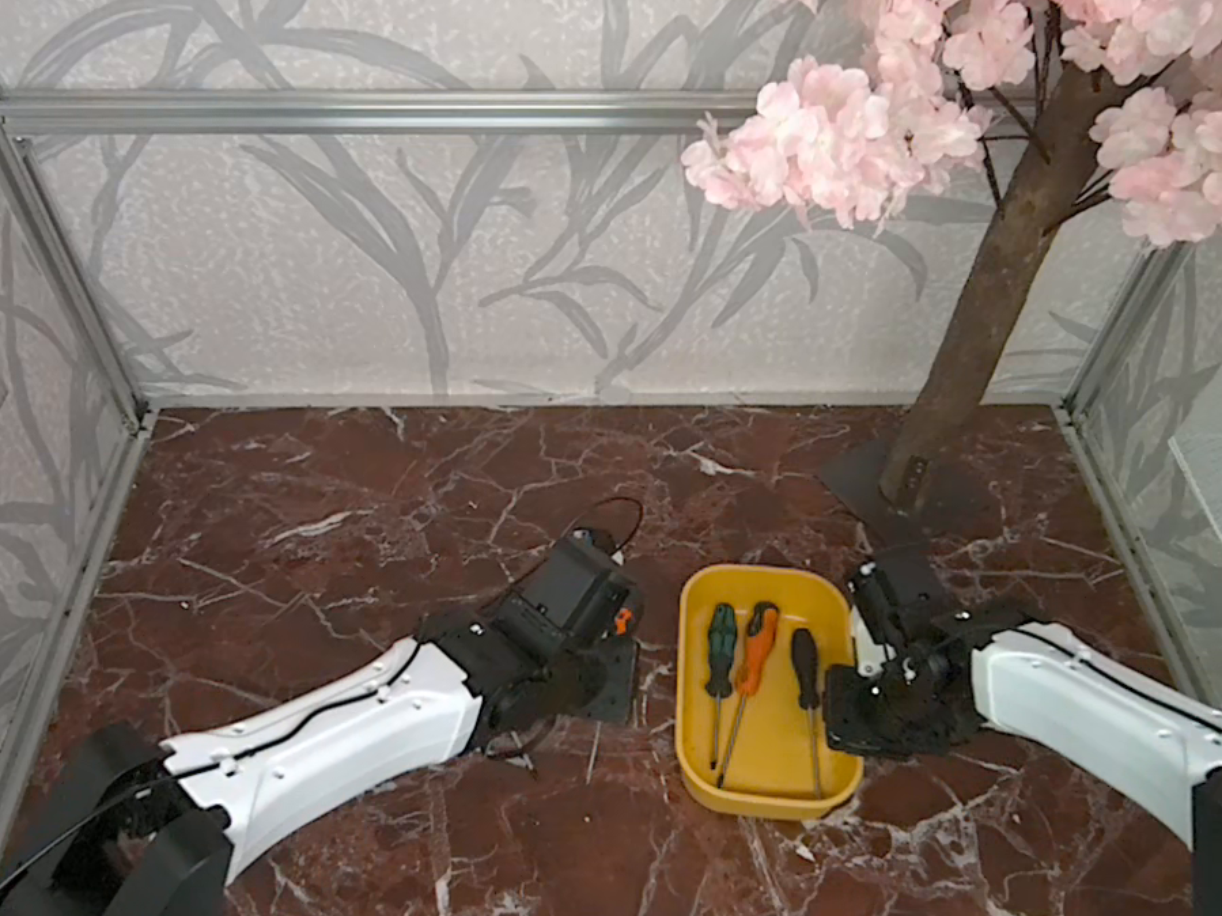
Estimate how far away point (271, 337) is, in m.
1.198
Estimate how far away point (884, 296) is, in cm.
116.0
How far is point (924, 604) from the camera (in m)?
0.735
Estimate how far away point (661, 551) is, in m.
1.092
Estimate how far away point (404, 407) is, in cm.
122.2
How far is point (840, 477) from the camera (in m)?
1.161
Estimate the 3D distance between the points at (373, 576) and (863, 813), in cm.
54.3
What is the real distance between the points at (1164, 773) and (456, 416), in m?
0.869
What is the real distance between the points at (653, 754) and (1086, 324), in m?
0.738
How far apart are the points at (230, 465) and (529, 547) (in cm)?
37.5
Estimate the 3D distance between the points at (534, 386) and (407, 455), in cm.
19.0
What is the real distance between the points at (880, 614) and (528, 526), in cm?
45.6
